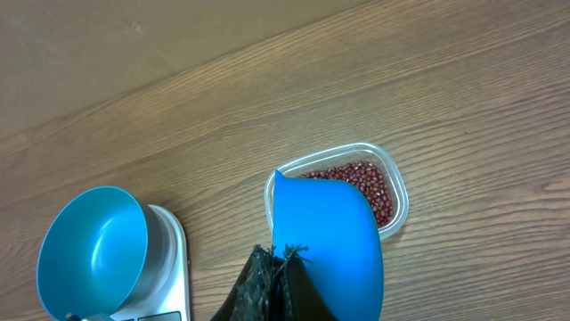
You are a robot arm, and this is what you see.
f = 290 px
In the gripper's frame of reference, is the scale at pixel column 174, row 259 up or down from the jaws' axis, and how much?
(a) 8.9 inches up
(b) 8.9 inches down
b
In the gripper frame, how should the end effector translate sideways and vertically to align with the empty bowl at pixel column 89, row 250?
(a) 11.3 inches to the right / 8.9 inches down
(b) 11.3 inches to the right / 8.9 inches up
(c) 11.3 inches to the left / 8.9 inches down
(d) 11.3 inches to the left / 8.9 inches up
c
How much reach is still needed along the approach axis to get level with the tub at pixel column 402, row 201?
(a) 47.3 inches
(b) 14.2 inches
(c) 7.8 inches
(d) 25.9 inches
c
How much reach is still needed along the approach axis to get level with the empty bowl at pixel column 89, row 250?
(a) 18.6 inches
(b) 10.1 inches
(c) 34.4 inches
b
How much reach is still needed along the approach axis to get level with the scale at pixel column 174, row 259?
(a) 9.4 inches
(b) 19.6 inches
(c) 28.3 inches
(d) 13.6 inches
a
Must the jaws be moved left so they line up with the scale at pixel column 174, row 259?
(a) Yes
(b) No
a
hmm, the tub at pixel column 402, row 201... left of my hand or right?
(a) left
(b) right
b
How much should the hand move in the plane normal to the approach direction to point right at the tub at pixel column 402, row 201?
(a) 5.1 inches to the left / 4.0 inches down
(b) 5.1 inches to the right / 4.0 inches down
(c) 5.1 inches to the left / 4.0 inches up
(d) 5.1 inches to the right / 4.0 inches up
b
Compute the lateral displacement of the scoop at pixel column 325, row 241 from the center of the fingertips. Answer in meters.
0.013 meters to the right
